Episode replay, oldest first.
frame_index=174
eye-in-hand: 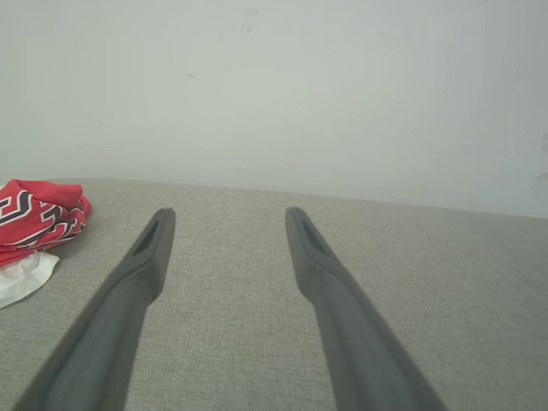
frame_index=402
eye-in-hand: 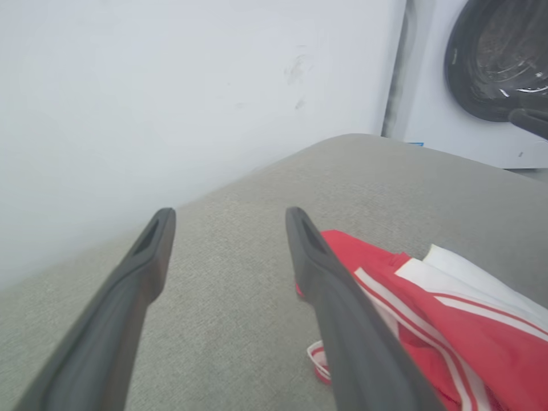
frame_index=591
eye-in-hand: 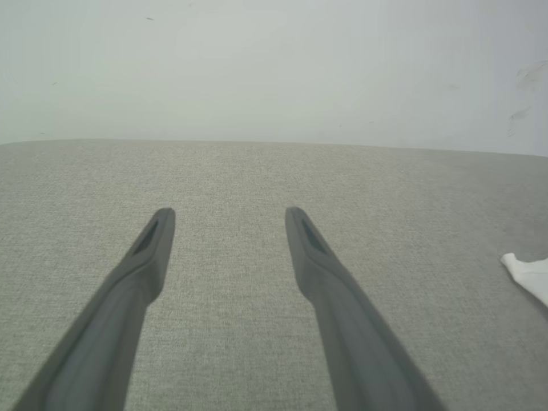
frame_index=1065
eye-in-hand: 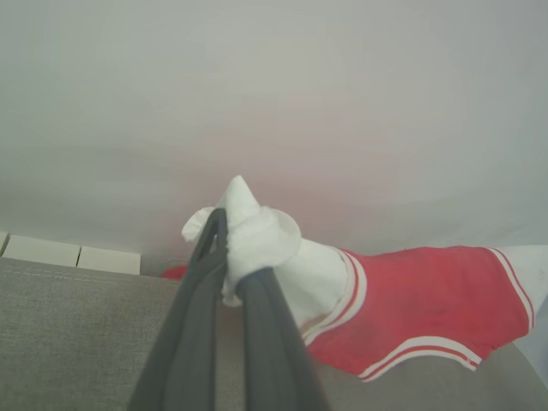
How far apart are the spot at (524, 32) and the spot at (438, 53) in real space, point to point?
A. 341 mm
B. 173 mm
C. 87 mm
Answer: C.
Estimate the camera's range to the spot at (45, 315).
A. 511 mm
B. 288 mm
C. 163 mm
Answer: C.
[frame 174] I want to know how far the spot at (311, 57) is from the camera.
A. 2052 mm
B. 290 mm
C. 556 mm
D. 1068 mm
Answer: C.
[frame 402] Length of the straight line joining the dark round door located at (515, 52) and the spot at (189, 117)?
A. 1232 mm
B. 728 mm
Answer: A.
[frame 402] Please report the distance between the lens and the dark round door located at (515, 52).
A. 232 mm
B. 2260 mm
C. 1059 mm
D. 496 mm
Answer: C.
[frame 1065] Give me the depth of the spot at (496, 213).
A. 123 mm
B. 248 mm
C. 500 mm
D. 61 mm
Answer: C.
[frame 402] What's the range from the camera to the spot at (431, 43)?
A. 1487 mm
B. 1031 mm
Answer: B.
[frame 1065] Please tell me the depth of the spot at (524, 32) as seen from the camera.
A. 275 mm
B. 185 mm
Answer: A.
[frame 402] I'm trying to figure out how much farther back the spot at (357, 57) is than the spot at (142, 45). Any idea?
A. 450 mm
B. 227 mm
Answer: A.
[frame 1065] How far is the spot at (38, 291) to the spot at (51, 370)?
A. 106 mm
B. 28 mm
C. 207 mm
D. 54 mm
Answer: D.
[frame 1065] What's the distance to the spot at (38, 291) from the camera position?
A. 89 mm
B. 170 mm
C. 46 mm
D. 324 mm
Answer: B.
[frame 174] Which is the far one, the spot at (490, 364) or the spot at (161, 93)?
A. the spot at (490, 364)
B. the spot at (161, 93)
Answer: B.
